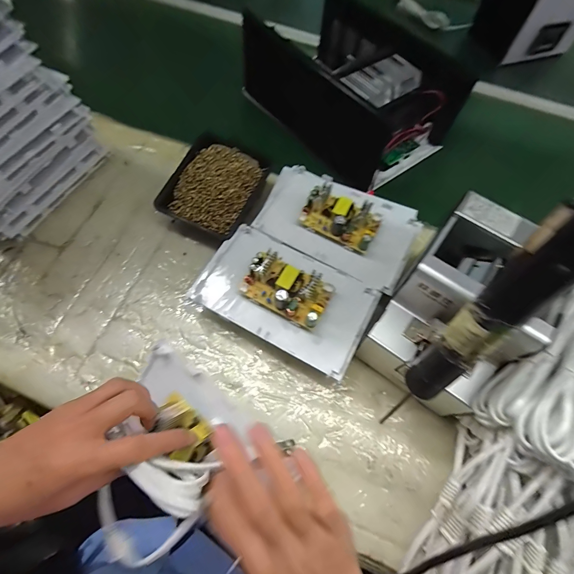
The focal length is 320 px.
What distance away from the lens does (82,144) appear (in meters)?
0.478

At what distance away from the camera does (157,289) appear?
429mm

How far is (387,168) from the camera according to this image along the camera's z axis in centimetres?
55.3

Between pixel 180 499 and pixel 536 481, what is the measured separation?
287 mm

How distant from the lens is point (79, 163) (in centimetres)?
47.8

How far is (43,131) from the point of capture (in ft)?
1.297

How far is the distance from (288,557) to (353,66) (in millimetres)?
629

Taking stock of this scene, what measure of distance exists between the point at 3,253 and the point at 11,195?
93 mm

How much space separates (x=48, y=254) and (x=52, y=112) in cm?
18.3

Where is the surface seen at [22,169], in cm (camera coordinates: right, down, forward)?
(-32.6, -14.5, 39.9)

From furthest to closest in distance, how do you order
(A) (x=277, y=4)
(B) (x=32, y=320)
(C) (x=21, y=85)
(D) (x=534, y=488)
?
(A) (x=277, y=4) > (B) (x=32, y=320) > (C) (x=21, y=85) > (D) (x=534, y=488)

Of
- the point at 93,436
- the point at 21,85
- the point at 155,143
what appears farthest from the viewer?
the point at 155,143

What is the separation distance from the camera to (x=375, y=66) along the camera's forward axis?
541mm

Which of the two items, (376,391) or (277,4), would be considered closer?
(376,391)

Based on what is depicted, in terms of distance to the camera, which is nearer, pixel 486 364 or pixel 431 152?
pixel 486 364

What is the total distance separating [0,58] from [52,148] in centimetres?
11.5

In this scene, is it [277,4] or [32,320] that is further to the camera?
[277,4]

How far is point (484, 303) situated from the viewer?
0.236 metres

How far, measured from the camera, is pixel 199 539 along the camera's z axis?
46.3 cm

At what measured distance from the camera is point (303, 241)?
0.415m

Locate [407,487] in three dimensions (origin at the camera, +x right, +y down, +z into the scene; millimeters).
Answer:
(128, 211, 341)

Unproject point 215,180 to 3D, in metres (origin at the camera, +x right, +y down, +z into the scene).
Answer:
(-0.095, -0.142, 0.431)

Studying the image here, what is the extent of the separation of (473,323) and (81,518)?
0.542 metres
